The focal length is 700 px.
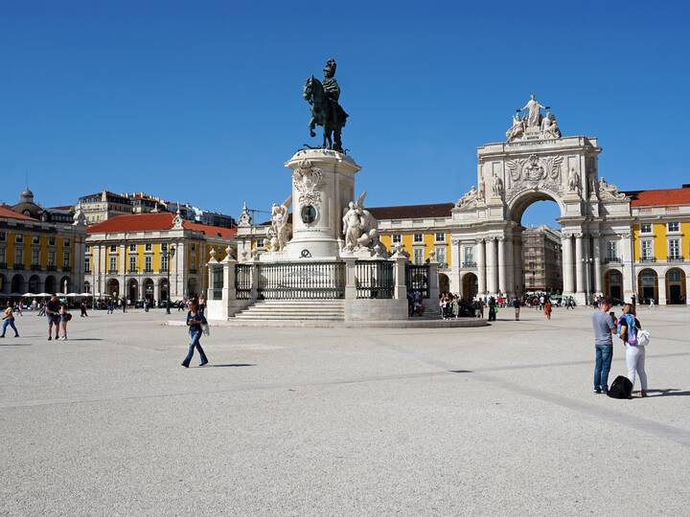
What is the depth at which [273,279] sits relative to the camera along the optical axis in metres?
25.6

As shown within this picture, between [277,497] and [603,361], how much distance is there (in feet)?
18.9

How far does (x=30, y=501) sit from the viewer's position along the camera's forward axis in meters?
4.82

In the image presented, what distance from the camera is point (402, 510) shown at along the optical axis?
4.68m

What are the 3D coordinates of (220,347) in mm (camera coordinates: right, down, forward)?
(-2871, 2050, 16078)

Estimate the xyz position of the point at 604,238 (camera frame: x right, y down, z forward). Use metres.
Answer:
(29.35, -2.22, 78.69)

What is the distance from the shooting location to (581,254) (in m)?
77.4

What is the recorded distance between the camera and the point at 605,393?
30.4 feet

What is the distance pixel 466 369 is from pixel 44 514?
837 centimetres

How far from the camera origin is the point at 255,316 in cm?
2466

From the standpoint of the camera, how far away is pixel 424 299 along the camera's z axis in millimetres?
26609

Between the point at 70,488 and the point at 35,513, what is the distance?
52cm

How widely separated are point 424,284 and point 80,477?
22.4 meters

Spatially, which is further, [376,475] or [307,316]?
[307,316]

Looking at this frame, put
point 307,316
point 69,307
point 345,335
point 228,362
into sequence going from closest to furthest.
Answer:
point 228,362, point 345,335, point 307,316, point 69,307

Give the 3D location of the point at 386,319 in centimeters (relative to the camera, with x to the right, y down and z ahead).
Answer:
(140, 205, 2339)

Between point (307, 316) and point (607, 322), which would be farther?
point (307, 316)

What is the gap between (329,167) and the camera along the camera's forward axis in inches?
1018

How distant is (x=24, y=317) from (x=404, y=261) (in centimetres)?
2928

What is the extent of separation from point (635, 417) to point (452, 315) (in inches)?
904

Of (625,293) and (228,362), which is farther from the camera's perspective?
(625,293)

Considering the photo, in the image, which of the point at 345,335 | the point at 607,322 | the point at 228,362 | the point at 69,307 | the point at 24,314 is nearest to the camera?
the point at 607,322

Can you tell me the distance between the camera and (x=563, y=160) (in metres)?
79.9
